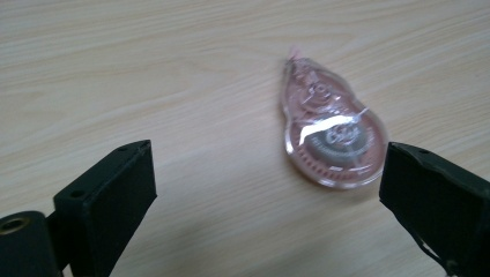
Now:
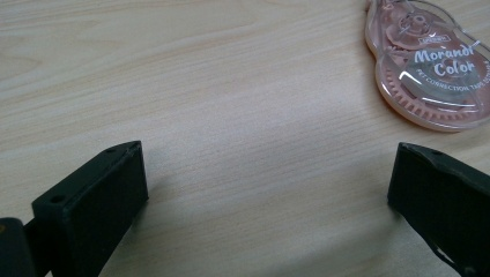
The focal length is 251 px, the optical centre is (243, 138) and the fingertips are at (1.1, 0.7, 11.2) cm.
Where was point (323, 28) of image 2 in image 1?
[246, 92]
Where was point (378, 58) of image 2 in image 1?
[288, 122]
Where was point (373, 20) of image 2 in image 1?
[287, 85]
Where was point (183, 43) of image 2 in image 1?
[120, 112]
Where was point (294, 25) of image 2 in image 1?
[221, 91]
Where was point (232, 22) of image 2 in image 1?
[167, 89]
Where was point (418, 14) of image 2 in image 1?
[320, 84]
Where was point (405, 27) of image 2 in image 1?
[310, 94]
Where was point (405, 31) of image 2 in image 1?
[310, 98]
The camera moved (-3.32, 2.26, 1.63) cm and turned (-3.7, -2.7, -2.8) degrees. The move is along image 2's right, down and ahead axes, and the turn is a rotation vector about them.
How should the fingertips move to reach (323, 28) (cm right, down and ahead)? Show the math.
Same point in image 1: (246, 92)
Lens distortion: small
Without the rotation = (246, 92) rotated by (3.7, 2.7, 2.8) degrees = (261, 75)
Shift in x = 261 − 323 = -62 px
Pixels from centre = 261 − 243 = 18 px
Depth = (focal length × move right − pixels from centre × move ahead) ÷ shift = (251 × (-3.32) − 18 × 1.63) ÷ (-62) = (-833.32 − 29.34) ÷ (-62) = -862.66 ÷ (-62) = 13.9 cm
Right of the camera = (x − centre x) × depth ÷ focal length = (323 − 243) × 13.9 ÷ 251 = 4.4 cm
Down from the camera = (y − centre y) × depth ÷ focal length = (28 − 138) × 13.9 ÷ 251 = -6.1 cm
Offset = (right, down, depth) − fingertips = (4.4, -6.1, 13.9) − (1.1, 0.7, 11.2) = (3.3, -6.8, 2.7) cm
Between the fingers? no
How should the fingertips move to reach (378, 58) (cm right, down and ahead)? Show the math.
Same point in image 1: (288, 122)
Lens distortion: small
Without the rotation = (288, 122) rotated by (3.7, 2.7, 2.8) degrees = (302, 108)
Shift in x = 302 − 378 = -76 px
Pixels from centre = 302 − 243 = 59 px
Depth = (focal length × move right − pixels from centre × move ahead) ÷ shift = (251 × (-3.32) − 59 × 1.63) ÷ (-76) = (-833.32 − 96.17) ÷ (-76) = -929.49 ÷ (-76) = 12.2 cm
Right of the camera = (x − centre x) × depth ÷ focal length = (378 − 243) × 12.2 ÷ 251 = 6.6 cm
Down from the camera = (y − centre y) × depth ÷ focal length = (58 − 138) × 12.2 ÷ 251 = -3.9 cm
Offset = (right, down, depth) − fingertips = (6.6, -3.9, 12.2) − (1.1, 0.7, 11.2) = (5.5, -4.6, 1.0) cm
Between the fingers? no
